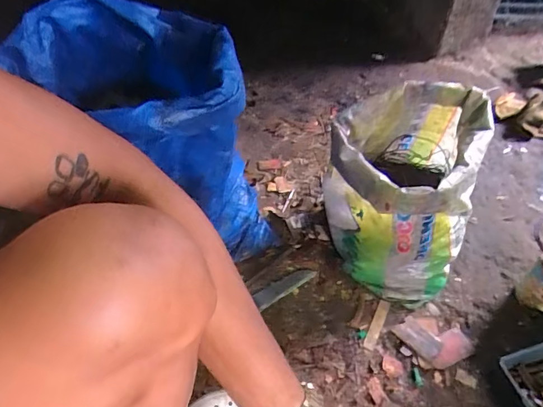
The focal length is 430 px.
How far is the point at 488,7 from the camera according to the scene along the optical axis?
4.385 feet

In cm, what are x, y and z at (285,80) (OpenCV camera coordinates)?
(4.6, -39.8, 139.9)

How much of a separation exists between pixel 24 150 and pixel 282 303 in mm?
622

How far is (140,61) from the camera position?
766mm

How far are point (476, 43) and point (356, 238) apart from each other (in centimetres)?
104.9

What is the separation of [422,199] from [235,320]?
1.310ft

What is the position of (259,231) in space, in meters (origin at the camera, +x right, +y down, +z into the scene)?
(-0.025, 0.058, 0.886)

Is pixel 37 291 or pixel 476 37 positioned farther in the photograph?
pixel 476 37

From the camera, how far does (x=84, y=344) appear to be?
0.684 ft

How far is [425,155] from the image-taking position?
3.066 ft

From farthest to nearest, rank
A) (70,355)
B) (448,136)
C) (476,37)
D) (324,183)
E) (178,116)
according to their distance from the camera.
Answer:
1. (476,37)
2. (448,136)
3. (324,183)
4. (178,116)
5. (70,355)

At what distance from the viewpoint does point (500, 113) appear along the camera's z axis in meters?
1.26

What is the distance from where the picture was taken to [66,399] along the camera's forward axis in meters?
0.23

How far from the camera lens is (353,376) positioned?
734 mm

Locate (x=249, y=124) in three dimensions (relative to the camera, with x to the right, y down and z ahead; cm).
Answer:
(-6.0, -21.6, 117.7)

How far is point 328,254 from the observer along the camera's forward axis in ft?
2.95

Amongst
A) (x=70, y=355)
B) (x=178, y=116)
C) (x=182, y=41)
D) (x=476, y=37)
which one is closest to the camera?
(x=70, y=355)

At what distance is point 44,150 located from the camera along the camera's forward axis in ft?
0.90

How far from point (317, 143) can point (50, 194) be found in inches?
36.06

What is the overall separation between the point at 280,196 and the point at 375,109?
0.34 meters

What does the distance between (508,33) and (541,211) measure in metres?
0.93

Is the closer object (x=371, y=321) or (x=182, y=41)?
(x=182, y=41)

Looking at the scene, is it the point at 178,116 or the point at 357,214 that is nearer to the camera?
the point at 178,116
